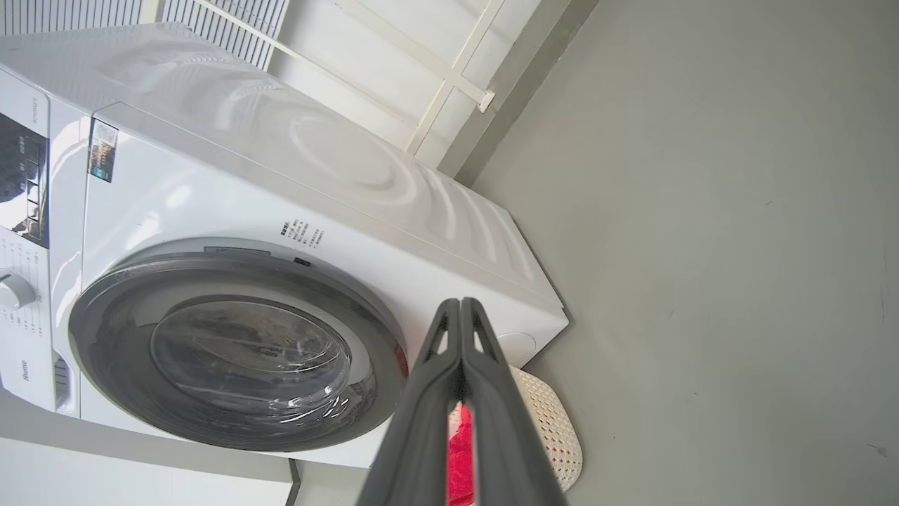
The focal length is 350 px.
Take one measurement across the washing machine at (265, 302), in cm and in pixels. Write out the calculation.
True span ~ 66.8 cm
Edges: (243, 450), (297, 91)
Apparent span = sqrt((297 - 243)**2 + (450 - 91)**2) = 363 px
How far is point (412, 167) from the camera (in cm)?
73.7
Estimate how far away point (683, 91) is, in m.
0.56
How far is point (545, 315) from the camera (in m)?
0.55
